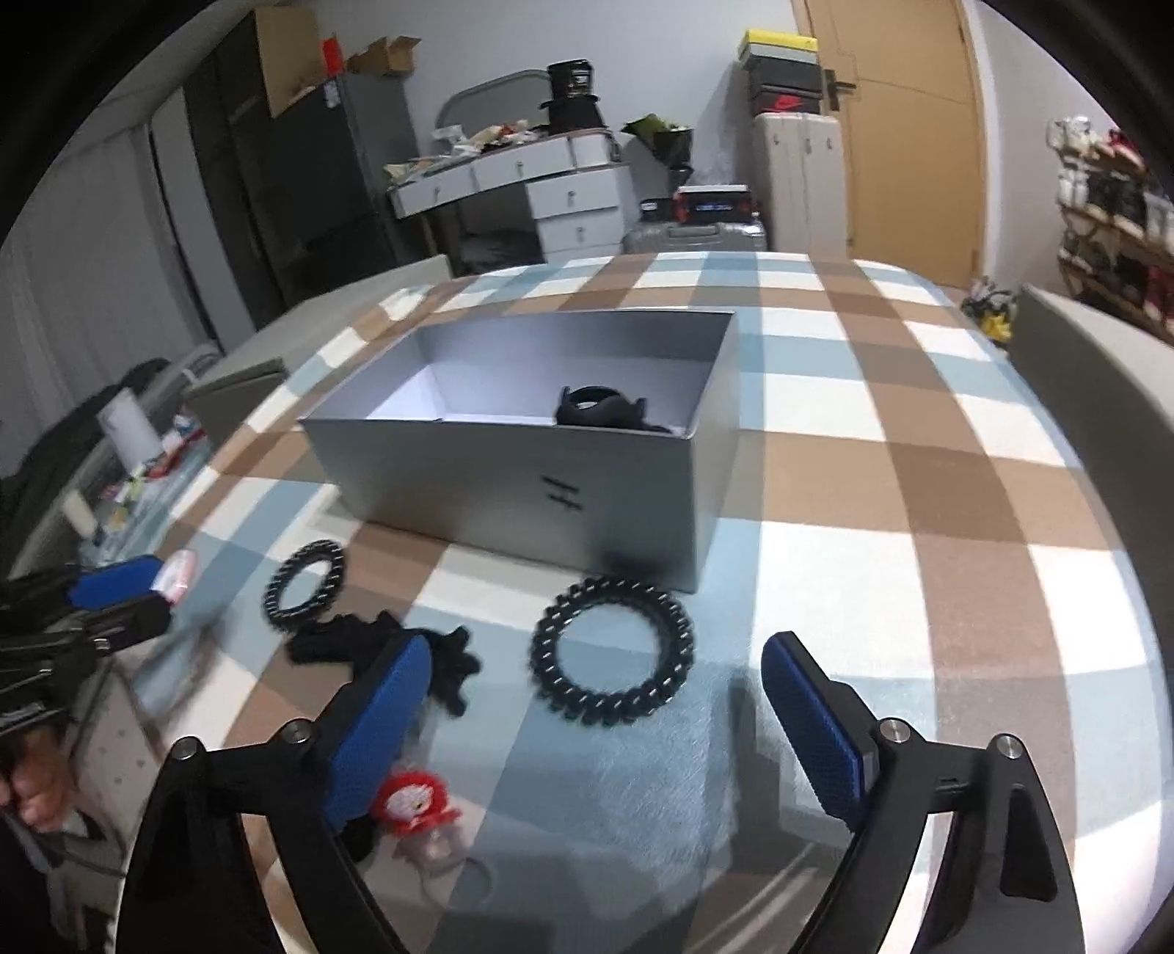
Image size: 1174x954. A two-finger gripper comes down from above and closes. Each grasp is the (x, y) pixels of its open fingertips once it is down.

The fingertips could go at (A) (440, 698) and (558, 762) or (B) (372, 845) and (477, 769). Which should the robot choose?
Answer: B

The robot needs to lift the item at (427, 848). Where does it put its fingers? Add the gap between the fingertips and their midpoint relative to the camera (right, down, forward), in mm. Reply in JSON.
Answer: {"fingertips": [[383, 790], [504, 866]], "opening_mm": 46, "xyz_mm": [-46, 90, 99]}

